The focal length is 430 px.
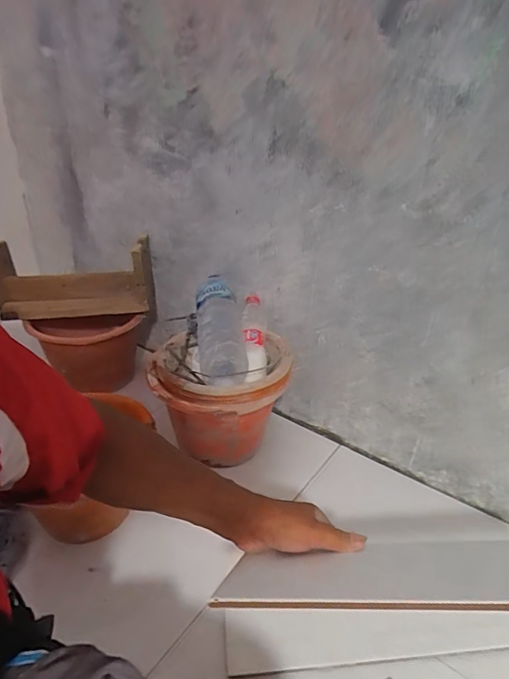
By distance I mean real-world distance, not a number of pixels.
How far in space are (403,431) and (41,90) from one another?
1.23 metres

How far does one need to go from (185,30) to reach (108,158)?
0.38 metres

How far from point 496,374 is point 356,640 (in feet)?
1.46

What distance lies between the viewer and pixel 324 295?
0.83 metres

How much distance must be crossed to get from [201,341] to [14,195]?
104.7cm

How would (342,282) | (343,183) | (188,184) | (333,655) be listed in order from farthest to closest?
(188,184), (342,282), (343,183), (333,655)

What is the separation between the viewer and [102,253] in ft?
4.23

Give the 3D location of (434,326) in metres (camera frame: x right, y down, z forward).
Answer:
(0.300, -0.021, 0.723)

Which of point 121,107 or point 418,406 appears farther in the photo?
point 121,107

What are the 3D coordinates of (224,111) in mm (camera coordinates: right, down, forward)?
(-58, -439, 832)

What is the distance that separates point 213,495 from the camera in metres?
0.47

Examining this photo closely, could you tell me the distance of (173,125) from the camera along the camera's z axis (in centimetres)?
92.6

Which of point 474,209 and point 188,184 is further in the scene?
point 188,184

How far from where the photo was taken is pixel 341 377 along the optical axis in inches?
34.72

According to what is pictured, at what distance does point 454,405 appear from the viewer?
74.9 centimetres

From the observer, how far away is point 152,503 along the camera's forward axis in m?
0.45

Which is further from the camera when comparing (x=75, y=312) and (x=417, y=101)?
(x=75, y=312)

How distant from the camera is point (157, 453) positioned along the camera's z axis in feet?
1.51

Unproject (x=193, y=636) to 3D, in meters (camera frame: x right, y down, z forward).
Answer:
(-0.085, 0.411, 0.599)

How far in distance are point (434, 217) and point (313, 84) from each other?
0.944ft

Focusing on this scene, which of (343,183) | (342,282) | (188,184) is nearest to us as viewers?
(343,183)

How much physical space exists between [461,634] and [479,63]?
773 millimetres

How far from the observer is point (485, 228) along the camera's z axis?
62.7cm
